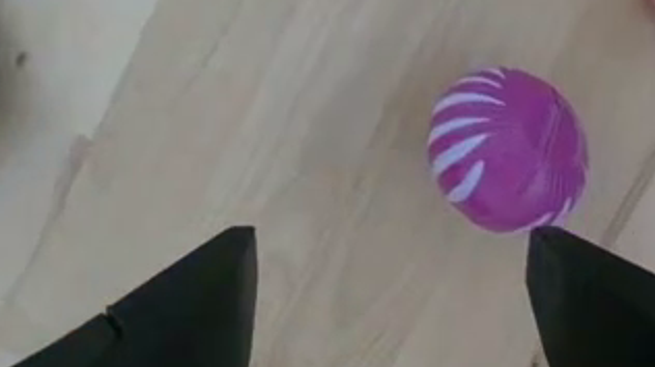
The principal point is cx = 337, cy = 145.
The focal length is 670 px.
1. Roughly where is the magenta striped ball relative to the camera, in inches? Use x right, y down, z forward for the axes and give x, y, z.
2.0, 0.1, 8.0
